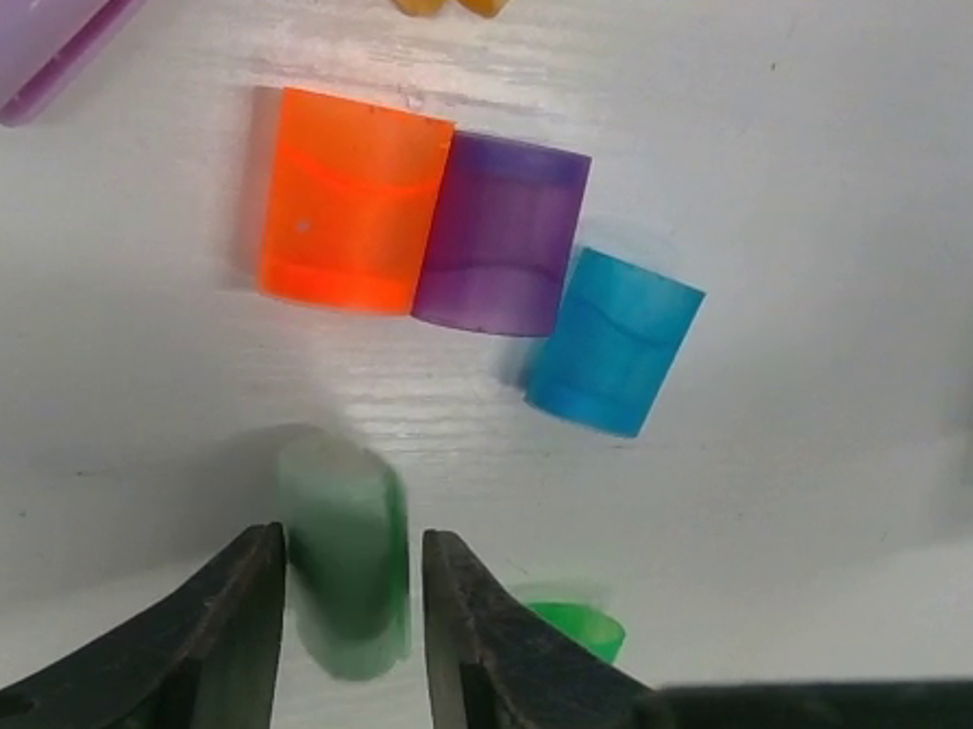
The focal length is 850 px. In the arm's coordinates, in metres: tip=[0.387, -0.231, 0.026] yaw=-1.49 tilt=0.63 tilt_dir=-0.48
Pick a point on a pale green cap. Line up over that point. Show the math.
Pale green cap: pixel (345, 592)
Where the gripper would land: (351, 542)
Offset right in the image ≈ -0.002 m
Offset up in the image ≈ -0.009 m
Image right, in the arm's axes = (cos(yaw), sin(yaw)) = (cos(-1.49), sin(-1.49)) = (0.081, -0.997)
Image up, in the arm's axes = (-sin(yaw), cos(yaw)) = (0.997, 0.081)
Move = offset right × image right + offset up × image up = -0.002 × (0.081, -0.997) + (-0.009) × (0.997, 0.081) = (-0.009, 0.001) m
Goal = tip + move = (0.387, -0.231) + (-0.009, 0.001) = (0.378, -0.230) m
Length of the move = √((-0.009)² + 0.001²) = 0.009 m
Lined up to begin with (within 0.02 m)? 0.009 < 0.02, so yes
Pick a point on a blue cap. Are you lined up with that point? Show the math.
Blue cap: pixel (614, 342)
Where the gripper would land: (351, 542)
Offset right in the image ≈ 0.050 m
Offset up in the image ≈ 0.031 m
Image right, in the arm's axes = (cos(yaw), sin(yaw)) = (cos(-1.49), sin(-1.49)) = (0.081, -0.997)
Image up, in the arm's axes = (-sin(yaw), cos(yaw)) = (0.997, 0.081)
Move = offset right × image right + offset up × image up = 0.050 × (0.081, -0.997) + 0.031 × (0.997, 0.081) = (0.035, -0.047) m
Goal = tip + move = (0.387, -0.231) + (0.035, -0.047) = (0.422, -0.278) m
Length of the move = √(0.035² + (-0.047)²) = 0.059 m
Lined up (within 0.02 m)? 0.059 ≥ 0.02, so no
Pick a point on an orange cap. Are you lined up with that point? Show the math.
Orange cap: pixel (353, 201)
Where the gripper would land: (351, 542)
Offset right in the image ≈ 0.001 m
Offset up in the image ≈ 0.057 m
Image right, in the arm's axes = (cos(yaw), sin(yaw)) = (cos(-1.49), sin(-1.49)) = (0.081, -0.997)
Image up, in the arm's axes = (-sin(yaw), cos(yaw)) = (0.997, 0.081)
Move = offset right × image right + offset up × image up = 0.001 × (0.081, -0.997) + 0.057 × (0.997, 0.081) = (0.057, 0.004) m
Goal = tip + move = (0.387, -0.231) + (0.057, 0.004) = (0.444, -0.227) m
Length of the move = √(0.057² + 0.004²) = 0.057 m
Lined up (within 0.02 m)? 0.057 ≥ 0.02, so no
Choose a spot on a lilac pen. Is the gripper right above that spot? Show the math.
Lilac pen: pixel (22, 3)
Where the gripper would land: (351, 542)
Offset right in the image ≈ -0.042 m
Offset up in the image ≈ 0.082 m
Image right, in the arm's axes = (cos(yaw), sin(yaw)) = (cos(-1.49), sin(-1.49)) = (0.081, -0.997)
Image up, in the arm's axes = (-sin(yaw), cos(yaw)) = (0.997, 0.081)
Move = offset right × image right + offset up × image up = -0.042 × (0.081, -0.997) + 0.082 × (0.997, 0.081) = (0.078, 0.049) m
Goal = tip + move = (0.387, -0.231) + (0.078, 0.049) = (0.465, -0.182) m
Length of the move = √(0.078² + 0.049²) = 0.092 m
Lined up (within 0.02 m)? 0.092 ≥ 0.02, so no
